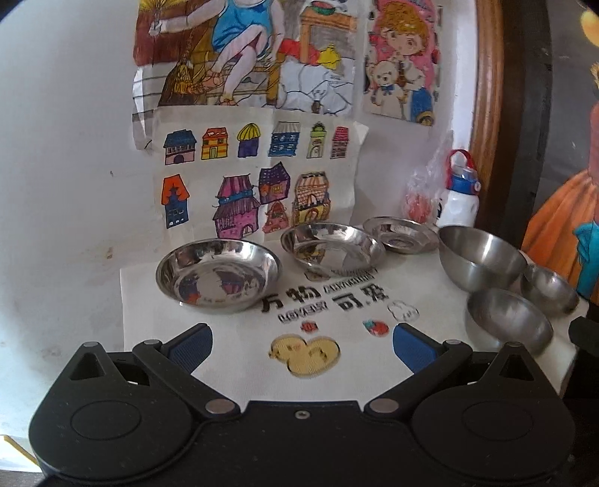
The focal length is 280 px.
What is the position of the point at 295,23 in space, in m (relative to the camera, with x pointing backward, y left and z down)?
(-0.331, 0.013, -0.380)

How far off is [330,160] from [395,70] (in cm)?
25.6

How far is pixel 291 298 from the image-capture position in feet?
1.162

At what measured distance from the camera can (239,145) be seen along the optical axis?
0.393m

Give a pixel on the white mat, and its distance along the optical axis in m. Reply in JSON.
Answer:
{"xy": [232, 348], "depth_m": 0.270}

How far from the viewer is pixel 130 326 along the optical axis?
27.6cm

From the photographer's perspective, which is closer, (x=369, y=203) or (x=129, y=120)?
(x=129, y=120)

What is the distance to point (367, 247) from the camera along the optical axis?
47.9cm

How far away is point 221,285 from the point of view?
34.6cm

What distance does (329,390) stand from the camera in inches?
9.21

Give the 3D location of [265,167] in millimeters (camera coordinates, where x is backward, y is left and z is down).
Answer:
(-429, 61, -147)

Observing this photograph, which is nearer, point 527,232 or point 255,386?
point 255,386

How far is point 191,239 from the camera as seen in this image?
422 mm

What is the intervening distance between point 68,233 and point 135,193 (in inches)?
4.97

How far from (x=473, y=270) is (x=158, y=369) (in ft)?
1.267

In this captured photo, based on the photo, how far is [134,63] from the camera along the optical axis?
9.97 inches

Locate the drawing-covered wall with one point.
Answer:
(49, 149)

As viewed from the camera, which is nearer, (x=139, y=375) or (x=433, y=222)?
(x=139, y=375)

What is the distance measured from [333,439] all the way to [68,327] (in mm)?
524
